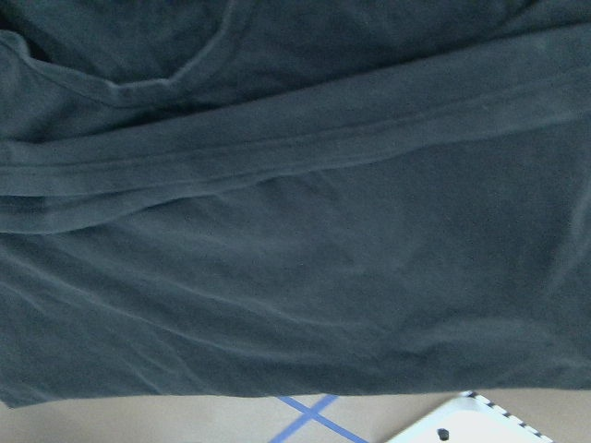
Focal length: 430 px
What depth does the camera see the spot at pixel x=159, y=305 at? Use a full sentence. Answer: The photo places the spot at pixel x=159, y=305 at a depth of 14.5 inches.
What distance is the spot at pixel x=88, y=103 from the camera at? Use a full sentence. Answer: The spot at pixel x=88, y=103 lies at roughly 11.3 inches from the camera.
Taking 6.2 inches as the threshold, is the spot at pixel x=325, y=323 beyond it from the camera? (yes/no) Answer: Yes.
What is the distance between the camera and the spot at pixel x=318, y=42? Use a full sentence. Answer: Seen from the camera, the spot at pixel x=318, y=42 lies at a depth of 10.0 inches.
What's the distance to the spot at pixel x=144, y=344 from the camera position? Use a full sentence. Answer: Along the camera's viewing axis, the spot at pixel x=144, y=344 is 15.5 inches out.
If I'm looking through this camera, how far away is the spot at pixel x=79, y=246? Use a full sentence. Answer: Along the camera's viewing axis, the spot at pixel x=79, y=246 is 13.8 inches out.
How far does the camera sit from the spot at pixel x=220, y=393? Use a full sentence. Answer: The range from the camera to the spot at pixel x=220, y=393 is 16.4 inches.
